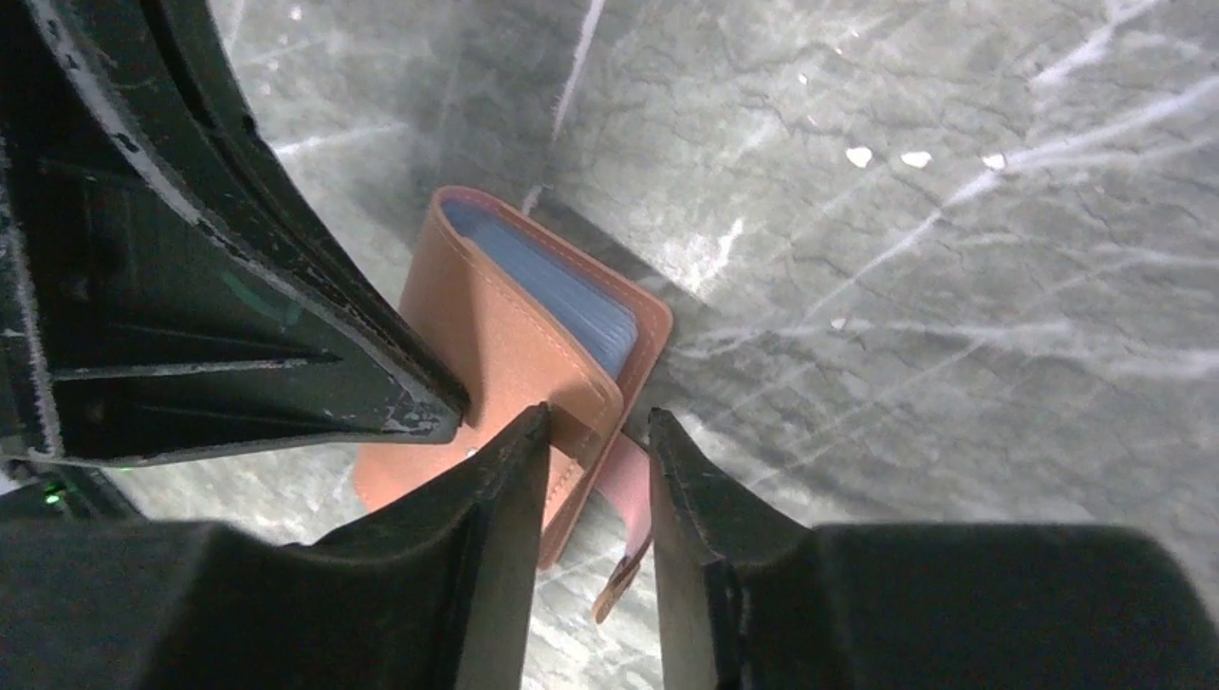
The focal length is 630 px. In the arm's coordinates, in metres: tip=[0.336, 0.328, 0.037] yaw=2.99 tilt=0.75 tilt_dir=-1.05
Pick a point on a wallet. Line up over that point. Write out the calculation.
Wallet: at (544, 329)
Going straight down, the gripper lands at: (596, 420)
Error right in the picture ≈ -0.011 m
Error up in the picture ≈ 0.022 m
Picture right, in the arm's axes = (cos(yaw), sin(yaw)) = (cos(2.99), sin(2.99)) = (-0.989, 0.151)
Picture up, in the arm's axes = (-sin(yaw), cos(yaw)) = (-0.151, -0.989)
Move = error right × picture right + error up × picture up = -0.011 × (-0.989, 0.151) + 0.022 × (-0.151, -0.989) = (0.008, -0.023) m
Goal = tip + move = (0.336, 0.328) + (0.008, -0.023) = (0.344, 0.305) m
Distance to move = √(0.008² + (-0.023)²) = 0.024 m
Lined up before moving (within 0.02 m)? 0.024 ≥ 0.02, so no
